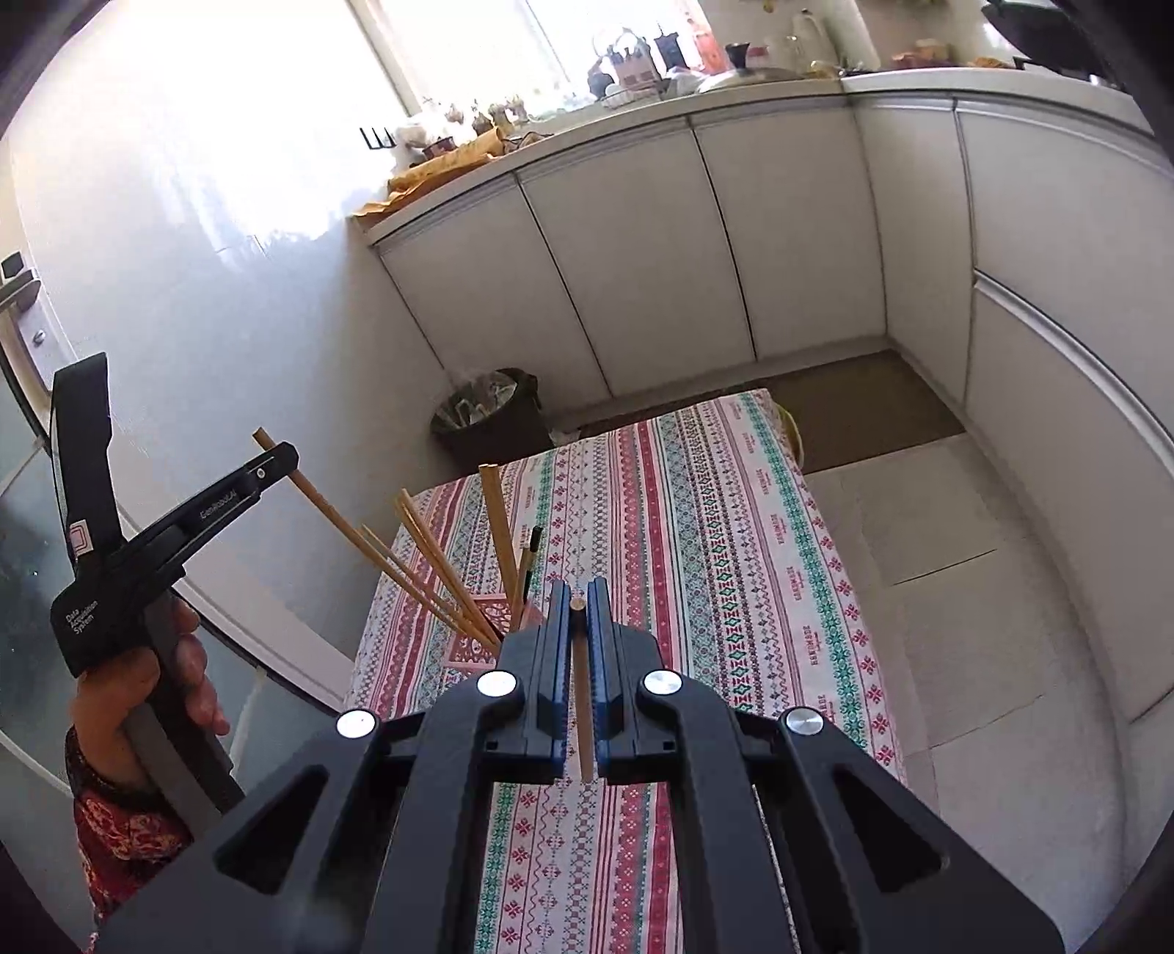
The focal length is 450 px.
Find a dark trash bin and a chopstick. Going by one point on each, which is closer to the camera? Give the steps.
Dark trash bin: pixel (511, 432), depth ≈ 99.5 cm
Chopstick: pixel (491, 475), depth ≈ 35.2 cm
Compare the depths: 35.2 < 99.5
Answer: chopstick
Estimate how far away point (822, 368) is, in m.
1.098
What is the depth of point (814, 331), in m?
1.013
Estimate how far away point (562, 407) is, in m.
1.235
